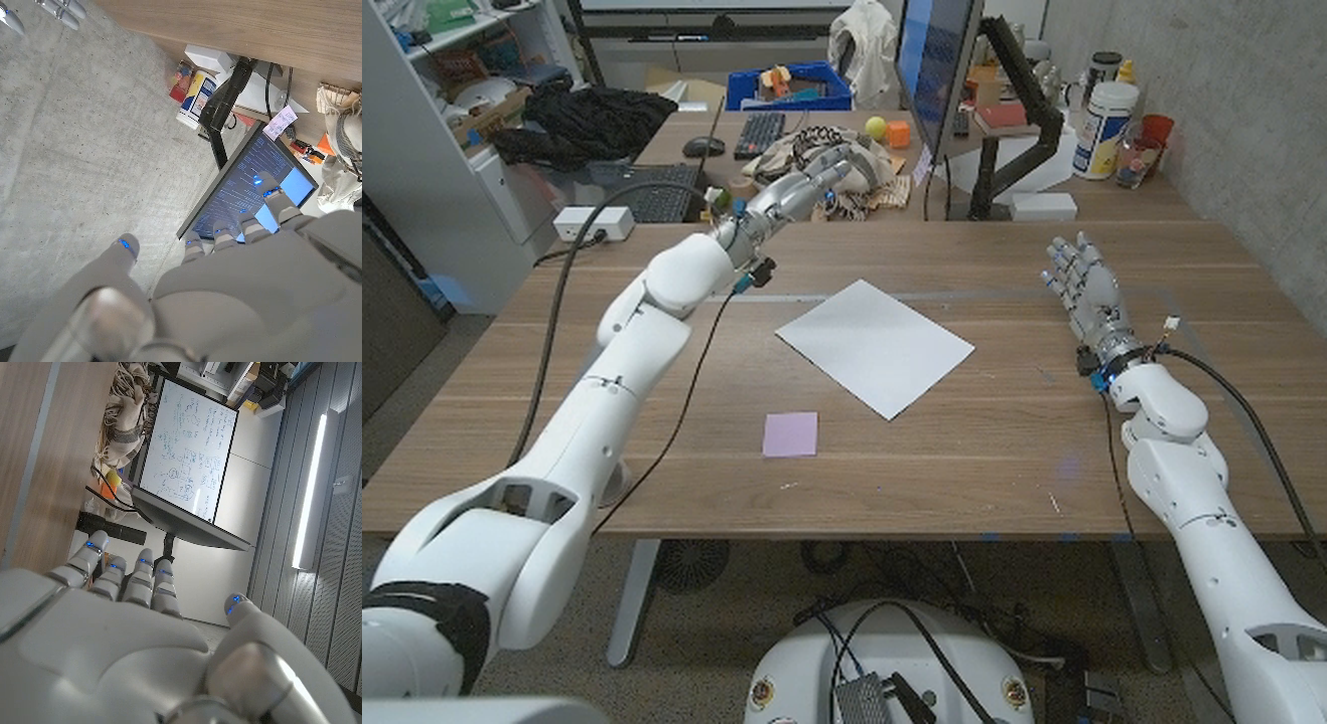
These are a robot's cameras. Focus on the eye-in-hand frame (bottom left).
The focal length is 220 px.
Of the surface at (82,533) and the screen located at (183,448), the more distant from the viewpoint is the screen located at (183,448).
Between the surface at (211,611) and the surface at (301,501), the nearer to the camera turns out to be the surface at (301,501).
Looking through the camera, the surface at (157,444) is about 2.06 m away.
